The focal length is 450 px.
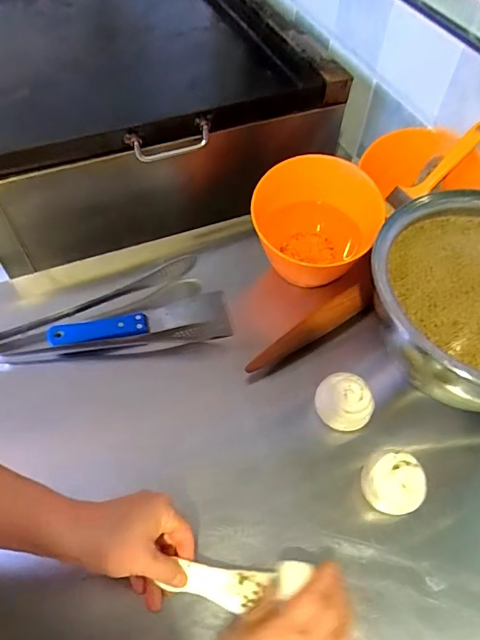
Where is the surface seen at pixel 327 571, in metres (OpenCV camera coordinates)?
(0.077, 0.220, 0.388)

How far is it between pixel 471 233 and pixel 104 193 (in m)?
0.494

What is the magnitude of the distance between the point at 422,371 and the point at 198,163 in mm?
428

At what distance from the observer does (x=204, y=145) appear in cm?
64.0

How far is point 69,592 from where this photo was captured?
0.449 m

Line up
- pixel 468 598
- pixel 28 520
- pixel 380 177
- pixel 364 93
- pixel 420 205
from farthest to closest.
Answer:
1. pixel 364 93
2. pixel 380 177
3. pixel 420 205
4. pixel 468 598
5. pixel 28 520

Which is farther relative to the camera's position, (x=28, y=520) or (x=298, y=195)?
(x=298, y=195)

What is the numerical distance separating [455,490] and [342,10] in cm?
89.2

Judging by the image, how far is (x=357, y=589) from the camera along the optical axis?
0.408 meters

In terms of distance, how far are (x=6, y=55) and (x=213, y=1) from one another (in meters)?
0.444

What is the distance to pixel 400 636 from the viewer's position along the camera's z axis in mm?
395

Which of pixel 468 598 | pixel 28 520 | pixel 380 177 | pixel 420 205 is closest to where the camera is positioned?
pixel 28 520

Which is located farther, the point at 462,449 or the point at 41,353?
the point at 462,449

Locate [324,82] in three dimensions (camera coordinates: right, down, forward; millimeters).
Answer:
(128, -358, 677)

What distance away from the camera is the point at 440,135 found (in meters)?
0.621

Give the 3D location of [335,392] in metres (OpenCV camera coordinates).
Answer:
(0.102, 0.077, 0.475)

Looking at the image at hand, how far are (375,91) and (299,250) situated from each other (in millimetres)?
379

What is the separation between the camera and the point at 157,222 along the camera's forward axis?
0.718m

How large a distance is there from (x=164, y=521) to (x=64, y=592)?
0.162 m

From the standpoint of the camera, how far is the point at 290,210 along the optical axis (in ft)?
2.001

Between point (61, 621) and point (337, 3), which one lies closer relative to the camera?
point (61, 621)

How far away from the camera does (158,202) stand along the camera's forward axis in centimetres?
69.1

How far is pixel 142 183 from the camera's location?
0.655 metres
